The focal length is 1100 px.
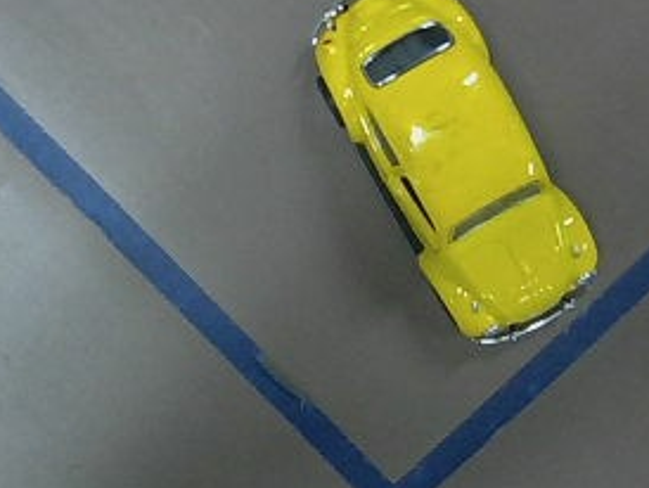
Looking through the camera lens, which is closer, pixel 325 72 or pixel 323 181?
pixel 325 72

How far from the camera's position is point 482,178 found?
312mm

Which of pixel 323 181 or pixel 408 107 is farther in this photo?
pixel 323 181

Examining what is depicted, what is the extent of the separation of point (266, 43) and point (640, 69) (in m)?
0.115

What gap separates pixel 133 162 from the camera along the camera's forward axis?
338 mm

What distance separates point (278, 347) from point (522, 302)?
77mm

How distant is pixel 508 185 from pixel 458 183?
0.046ft

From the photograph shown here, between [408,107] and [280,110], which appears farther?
[280,110]

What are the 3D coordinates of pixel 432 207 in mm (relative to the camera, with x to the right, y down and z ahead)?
(30, -10, 314)

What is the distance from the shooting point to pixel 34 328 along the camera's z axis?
34.1 centimetres

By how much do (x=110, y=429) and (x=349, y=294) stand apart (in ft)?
0.287

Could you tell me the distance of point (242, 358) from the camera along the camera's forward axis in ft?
1.134

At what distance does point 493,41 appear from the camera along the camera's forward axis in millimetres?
341

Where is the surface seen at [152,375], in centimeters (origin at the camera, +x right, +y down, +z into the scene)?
(-5.4, 4.2, 34.4)

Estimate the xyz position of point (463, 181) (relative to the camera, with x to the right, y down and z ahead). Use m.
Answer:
(0.039, -0.018, 0.312)

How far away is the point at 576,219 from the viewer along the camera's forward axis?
1.066ft

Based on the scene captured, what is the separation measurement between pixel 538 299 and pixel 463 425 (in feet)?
0.170

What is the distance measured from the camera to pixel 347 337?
1.139ft

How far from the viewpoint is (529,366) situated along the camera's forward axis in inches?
13.83

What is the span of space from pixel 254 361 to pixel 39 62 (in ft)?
0.374

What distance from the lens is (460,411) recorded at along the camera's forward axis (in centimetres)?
35.1
